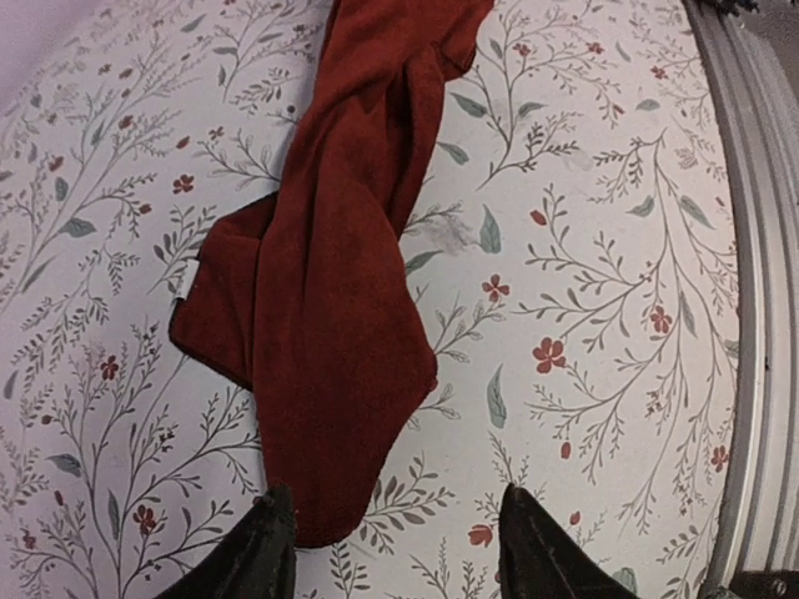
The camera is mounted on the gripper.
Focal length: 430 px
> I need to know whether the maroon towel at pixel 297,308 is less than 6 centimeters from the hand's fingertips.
no
